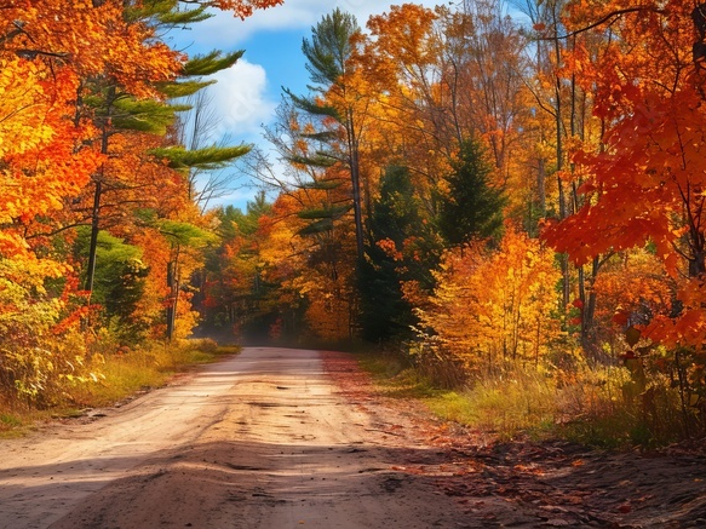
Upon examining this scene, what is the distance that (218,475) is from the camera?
7.59m

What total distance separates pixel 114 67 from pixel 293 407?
6.99m

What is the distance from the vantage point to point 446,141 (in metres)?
34.1

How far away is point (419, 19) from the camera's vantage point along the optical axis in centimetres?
3242

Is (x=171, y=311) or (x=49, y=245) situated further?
(x=171, y=311)

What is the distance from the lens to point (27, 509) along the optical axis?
603 centimetres

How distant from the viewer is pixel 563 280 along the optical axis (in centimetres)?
2637

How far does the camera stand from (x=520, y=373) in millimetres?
15963

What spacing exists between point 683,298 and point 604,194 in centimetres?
132

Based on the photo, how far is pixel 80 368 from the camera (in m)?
16.1

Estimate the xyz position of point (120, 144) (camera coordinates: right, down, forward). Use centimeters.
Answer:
(-804, -416, 2832)

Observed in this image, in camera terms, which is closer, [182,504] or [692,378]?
[182,504]

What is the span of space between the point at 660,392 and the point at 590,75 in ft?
22.2

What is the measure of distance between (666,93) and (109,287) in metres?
25.1

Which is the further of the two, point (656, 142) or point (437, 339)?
point (437, 339)

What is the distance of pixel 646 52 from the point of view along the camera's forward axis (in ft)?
43.4

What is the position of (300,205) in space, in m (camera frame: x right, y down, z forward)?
(-3.46, -3.90, 55.01)

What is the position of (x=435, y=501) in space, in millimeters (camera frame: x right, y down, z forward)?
(655, 1919, 6883)

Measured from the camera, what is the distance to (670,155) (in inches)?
350

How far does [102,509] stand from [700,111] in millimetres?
6946

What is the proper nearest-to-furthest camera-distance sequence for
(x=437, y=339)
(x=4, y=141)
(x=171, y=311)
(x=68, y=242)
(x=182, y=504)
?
(x=182, y=504) → (x=4, y=141) → (x=437, y=339) → (x=68, y=242) → (x=171, y=311)

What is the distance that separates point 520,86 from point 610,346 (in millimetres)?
17439

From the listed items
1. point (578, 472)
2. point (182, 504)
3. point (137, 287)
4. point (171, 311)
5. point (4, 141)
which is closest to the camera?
point (182, 504)
